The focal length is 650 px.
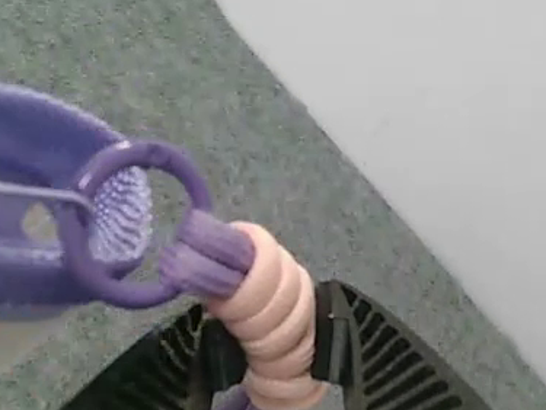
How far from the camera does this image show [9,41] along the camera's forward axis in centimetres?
36.2

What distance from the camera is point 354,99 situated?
439mm

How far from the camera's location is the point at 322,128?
0.452m

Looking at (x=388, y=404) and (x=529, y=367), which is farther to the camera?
(x=529, y=367)

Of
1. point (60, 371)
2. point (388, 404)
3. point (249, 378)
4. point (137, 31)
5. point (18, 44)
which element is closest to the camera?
point (388, 404)

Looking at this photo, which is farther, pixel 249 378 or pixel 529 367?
pixel 529 367

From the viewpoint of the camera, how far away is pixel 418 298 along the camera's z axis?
1.341ft

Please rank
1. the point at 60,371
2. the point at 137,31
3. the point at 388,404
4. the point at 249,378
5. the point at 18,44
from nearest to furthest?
the point at 388,404, the point at 249,378, the point at 60,371, the point at 18,44, the point at 137,31

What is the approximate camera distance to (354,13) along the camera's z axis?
1.354 ft

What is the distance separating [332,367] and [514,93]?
0.312 m

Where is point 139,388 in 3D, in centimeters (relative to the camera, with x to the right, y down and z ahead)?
(-1.9, 2.6, 9.6)

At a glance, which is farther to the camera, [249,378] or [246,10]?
[246,10]

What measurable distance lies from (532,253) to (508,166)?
62 mm

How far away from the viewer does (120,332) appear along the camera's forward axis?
1.000 feet

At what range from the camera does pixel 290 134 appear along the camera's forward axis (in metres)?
0.433

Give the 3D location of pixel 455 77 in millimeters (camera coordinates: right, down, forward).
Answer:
(112, -78, 393)

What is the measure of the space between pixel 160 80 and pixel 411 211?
189mm

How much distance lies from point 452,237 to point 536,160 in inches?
3.29

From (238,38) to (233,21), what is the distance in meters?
0.016

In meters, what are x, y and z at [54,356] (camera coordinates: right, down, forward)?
(-0.090, 0.063, 0.286)

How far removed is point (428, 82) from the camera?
404mm

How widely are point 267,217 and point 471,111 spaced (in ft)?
0.468

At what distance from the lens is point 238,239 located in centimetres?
10.6
